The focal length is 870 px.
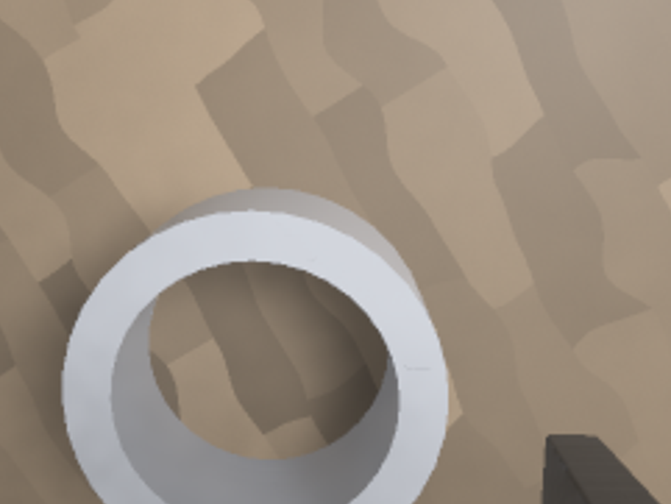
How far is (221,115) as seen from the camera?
26.0 cm

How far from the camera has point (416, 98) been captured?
10.21 inches

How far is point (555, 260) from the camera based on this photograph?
0.269m

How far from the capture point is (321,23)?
10.04 inches

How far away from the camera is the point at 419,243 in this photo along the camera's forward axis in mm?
268

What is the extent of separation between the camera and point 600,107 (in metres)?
0.260

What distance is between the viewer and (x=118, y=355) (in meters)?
0.227
